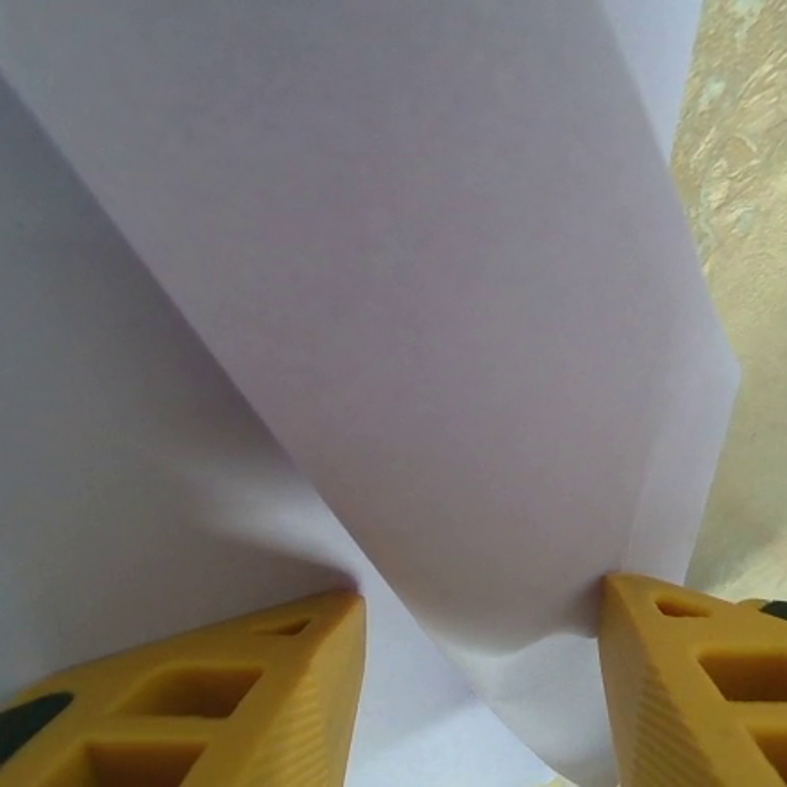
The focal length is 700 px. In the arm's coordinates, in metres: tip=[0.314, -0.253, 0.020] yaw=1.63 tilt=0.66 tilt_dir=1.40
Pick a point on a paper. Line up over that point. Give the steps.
Paper: at (371, 147)
Where the gripper would land: (471, 607)
Gap right in the picture ≈ -0.007 m
Gap up in the picture ≈ 0.063 m
Picture right, in the arm's axes = (cos(yaw), sin(yaw)) = (cos(1.63), sin(1.63)) = (-0.059, 0.998)
Picture up, in the arm's axes = (-sin(yaw), cos(yaw)) = (-0.998, -0.059)
Move = gap right * picture right + gap up * picture up = -0.007 * (-0.059, 0.998) + 0.063 * (-0.998, -0.059) = (-0.062, -0.011) m
New position = tip + move = (0.314, -0.253) + (-0.062, -0.011) = (0.252, -0.264) m
Distance to move = sqrt((-0.062)^2 + (-0.011)^2) = 0.063 m
Already lined up (within 0.02 m)? 0.063 >= 0.02, so no
